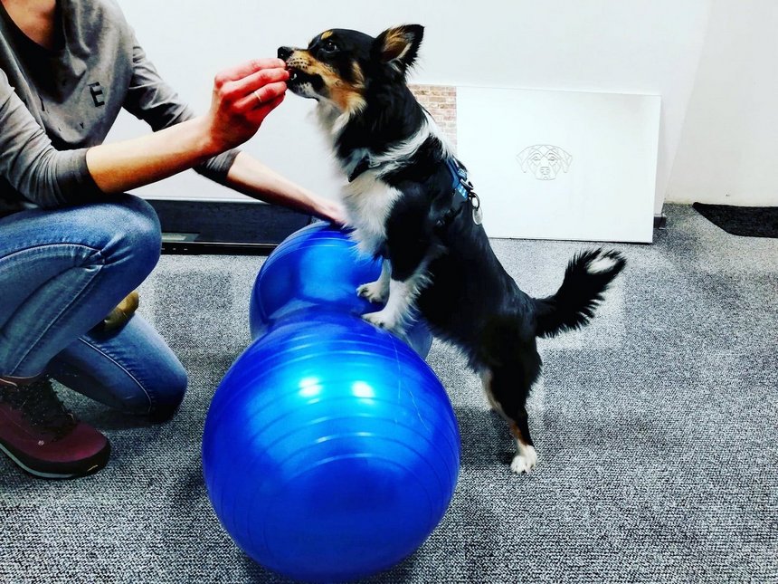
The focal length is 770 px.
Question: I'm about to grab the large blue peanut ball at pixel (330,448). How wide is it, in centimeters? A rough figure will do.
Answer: 39 cm

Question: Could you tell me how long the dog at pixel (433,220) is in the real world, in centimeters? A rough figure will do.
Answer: 82 cm

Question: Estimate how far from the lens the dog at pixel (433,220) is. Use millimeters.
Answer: 1300 mm

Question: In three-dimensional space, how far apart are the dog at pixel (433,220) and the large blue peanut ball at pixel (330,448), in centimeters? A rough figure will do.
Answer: 44 cm

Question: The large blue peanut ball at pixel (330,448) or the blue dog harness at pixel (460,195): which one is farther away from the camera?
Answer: the blue dog harness

